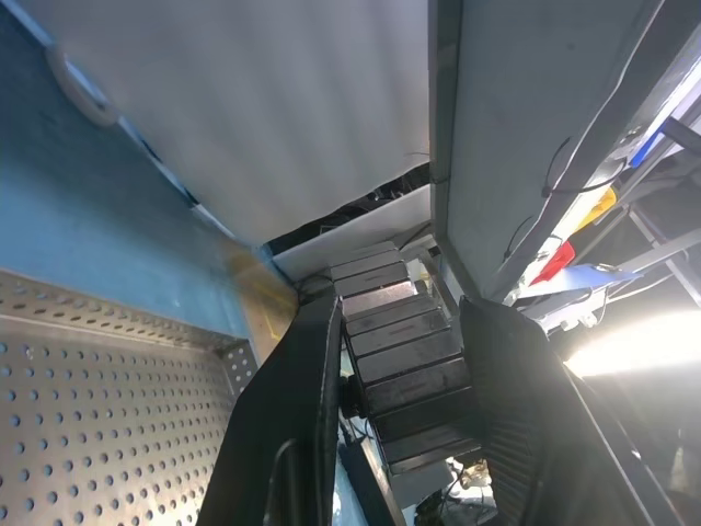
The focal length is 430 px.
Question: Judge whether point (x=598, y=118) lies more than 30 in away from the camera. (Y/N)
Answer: N

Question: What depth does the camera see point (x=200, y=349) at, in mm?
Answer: 471 mm

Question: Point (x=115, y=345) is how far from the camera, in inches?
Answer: 13.2 in

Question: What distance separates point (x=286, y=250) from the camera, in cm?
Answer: 102.0 cm

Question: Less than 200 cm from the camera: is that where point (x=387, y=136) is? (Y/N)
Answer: Y

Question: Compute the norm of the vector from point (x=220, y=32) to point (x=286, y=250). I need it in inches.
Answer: 22.2 in

